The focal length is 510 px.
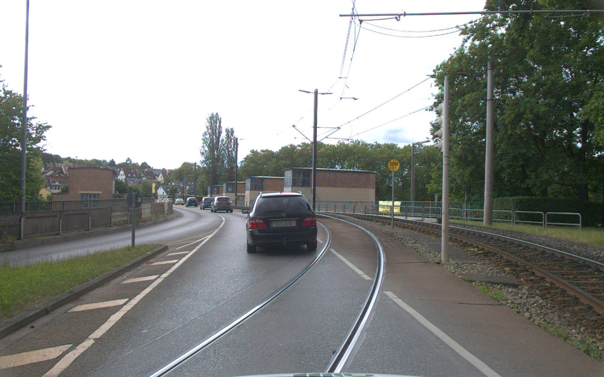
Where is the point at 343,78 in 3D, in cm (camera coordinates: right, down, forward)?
(169, -473, 2353)

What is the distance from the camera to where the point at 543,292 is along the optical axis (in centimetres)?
861

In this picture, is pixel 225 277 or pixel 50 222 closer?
pixel 225 277

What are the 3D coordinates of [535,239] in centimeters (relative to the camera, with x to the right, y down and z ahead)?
(827, 185, 1837)

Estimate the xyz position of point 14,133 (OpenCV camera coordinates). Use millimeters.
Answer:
(-10825, -1818, 18784)

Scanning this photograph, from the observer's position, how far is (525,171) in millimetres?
34472

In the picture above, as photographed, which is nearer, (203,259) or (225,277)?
(225,277)

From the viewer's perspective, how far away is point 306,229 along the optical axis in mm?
11155

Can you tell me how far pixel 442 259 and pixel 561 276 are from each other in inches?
111

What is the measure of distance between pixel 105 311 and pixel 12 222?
38.5 ft

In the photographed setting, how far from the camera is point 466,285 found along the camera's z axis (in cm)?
816

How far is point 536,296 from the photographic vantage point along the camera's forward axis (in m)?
8.11

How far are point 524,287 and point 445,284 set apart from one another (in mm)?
1422

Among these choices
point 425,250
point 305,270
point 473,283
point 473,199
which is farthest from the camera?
point 473,199

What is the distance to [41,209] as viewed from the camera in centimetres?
2073

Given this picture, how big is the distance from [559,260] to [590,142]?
75.0 feet

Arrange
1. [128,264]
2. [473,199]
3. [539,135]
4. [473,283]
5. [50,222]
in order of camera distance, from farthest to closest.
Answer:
1. [473,199]
2. [539,135]
3. [50,222]
4. [128,264]
5. [473,283]

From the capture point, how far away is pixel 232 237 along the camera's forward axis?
1983 cm

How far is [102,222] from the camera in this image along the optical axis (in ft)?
72.3

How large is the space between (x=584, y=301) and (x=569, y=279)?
2.44 m

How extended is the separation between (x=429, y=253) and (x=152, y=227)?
58.3 feet

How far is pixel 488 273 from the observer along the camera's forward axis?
34.7ft
